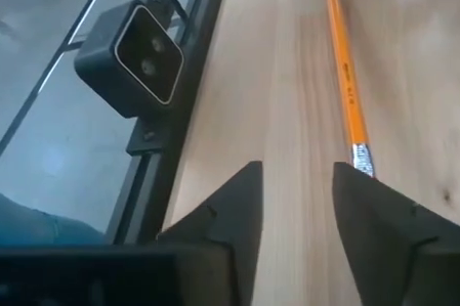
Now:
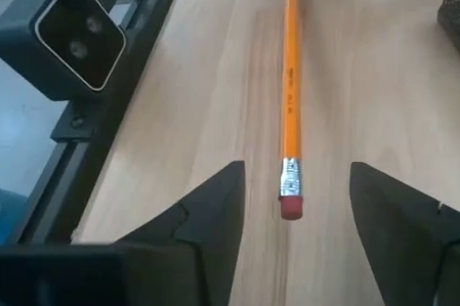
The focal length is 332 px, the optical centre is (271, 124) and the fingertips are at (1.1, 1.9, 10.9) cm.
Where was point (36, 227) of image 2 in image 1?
[126, 233]
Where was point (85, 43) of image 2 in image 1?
[152, 62]
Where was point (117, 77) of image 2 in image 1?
[179, 91]
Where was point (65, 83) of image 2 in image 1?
[138, 100]
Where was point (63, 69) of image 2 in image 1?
[138, 86]
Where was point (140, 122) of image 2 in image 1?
[205, 131]
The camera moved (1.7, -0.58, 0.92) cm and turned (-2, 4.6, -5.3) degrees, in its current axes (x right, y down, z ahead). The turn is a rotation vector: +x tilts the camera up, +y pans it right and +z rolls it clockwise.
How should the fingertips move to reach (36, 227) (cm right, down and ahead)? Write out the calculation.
In image 1: (126, 233)
Lens distortion: small
Corrected for the turn = (126, 233) rotated by (2, -4.6, 5.3) degrees = (85, 209)
Shift in x = 85 - 36 = 49 px
Pixels from centre = 85 - 271 = -186 px
Depth = (focal length × move right - pixels from centre × move ahead) / shift = (332 × 1.7 - (-186) × 0.92) / 49 = (564.4 - (-171.12)) / 49 = 735.52 / 49 = 15.0 cm
Right of the camera ≈ -10.8 cm
Down from the camera ≈ 4.8 cm
From the fingertips = (right, down, depth) - fingertips = (-10.8, 4.8, 15.0) - (1.1, 1.9, 10.9) = (-11.9, 2.9, 4.1) cm
Between the fingers? no
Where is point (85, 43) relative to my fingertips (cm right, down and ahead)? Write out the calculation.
In image 1: (152, 62)
Lens distortion: small
Corrected for the turn = (152, 62) rotated by (2, -4.6, 5.3) degrees = (127, 35)
Shift in x = 127 - 85 = 42 px
Pixels from centre = 127 - 271 = -144 px
Depth = (focal length × move right - pixels from centre × move ahead) / shift = (332 × 1.7 - (-144) × 0.92) / 42 = (564.4 - (-132.48)) / 42 = 696.88 / 42 = 16.6 cm
Right of the camera = (x - centre x) × depth / focal length = (85 - 271) × 16.6 / 332 = -9.3 cm
Down from the camera = (y - centre y) × depth / focal length = (43 - 124) × 16.6 / 332 = -4.1 cm
From the fingertips = (right, down, depth) - fingertips = (-9.3, -4.1, 16.6) - (1.1, 1.9, 10.9) = (-10.4, -6.0, 5.7) cm
Between the fingers? no
